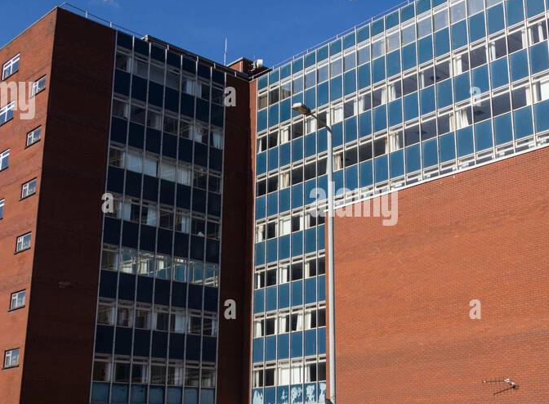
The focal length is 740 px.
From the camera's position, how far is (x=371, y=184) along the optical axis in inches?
1913

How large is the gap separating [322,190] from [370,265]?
16388mm

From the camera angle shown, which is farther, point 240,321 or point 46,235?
point 240,321

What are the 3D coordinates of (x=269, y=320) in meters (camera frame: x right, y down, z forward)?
(-0.36, 8.36, 51.80)

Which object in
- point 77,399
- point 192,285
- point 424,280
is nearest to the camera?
point 424,280

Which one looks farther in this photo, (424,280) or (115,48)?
(115,48)

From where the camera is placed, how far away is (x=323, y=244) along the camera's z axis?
4963cm

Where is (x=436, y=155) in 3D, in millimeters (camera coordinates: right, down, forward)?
(10054, -2874, 45249)

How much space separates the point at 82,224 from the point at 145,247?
15.7ft

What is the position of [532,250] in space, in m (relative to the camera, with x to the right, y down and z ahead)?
(10.28, 1.92, 28.56)

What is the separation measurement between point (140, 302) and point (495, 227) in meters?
26.3

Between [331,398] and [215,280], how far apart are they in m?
33.3

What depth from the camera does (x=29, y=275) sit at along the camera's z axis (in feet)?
144

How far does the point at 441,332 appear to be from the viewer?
3136cm

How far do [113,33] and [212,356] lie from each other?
23.2 meters

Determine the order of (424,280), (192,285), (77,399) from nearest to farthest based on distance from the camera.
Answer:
(424,280) → (77,399) → (192,285)

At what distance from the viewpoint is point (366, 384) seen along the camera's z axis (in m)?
34.6

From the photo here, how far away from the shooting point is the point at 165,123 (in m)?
54.3

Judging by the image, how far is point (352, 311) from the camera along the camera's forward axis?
120 ft

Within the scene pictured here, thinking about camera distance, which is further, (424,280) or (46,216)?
(46,216)

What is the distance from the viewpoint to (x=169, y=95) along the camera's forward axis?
55.3 m

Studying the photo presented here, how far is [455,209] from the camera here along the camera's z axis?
32.3m

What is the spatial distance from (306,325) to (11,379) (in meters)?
17.9
